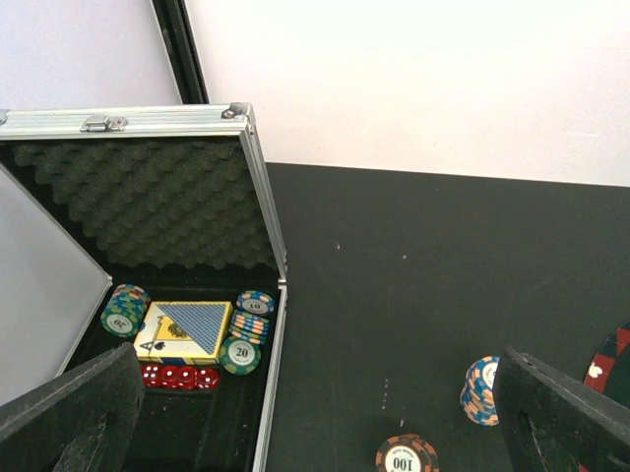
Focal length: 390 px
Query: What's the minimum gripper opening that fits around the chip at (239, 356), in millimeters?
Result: 38 millimeters
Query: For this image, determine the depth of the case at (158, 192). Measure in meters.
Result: 0.330 meters
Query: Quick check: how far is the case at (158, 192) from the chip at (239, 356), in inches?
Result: 6.7 inches
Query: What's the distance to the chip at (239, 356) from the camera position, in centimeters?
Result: 37.2 centimeters
